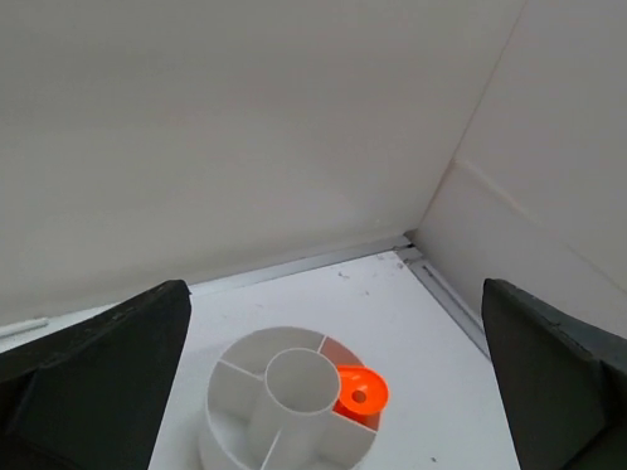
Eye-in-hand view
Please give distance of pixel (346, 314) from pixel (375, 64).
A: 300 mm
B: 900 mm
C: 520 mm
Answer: A: 300 mm
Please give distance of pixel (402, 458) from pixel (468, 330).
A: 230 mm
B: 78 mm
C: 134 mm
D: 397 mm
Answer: A: 230 mm
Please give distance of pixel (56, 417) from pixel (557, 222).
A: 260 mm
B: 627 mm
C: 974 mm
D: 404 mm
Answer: B: 627 mm
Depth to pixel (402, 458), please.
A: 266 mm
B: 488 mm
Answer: B: 488 mm
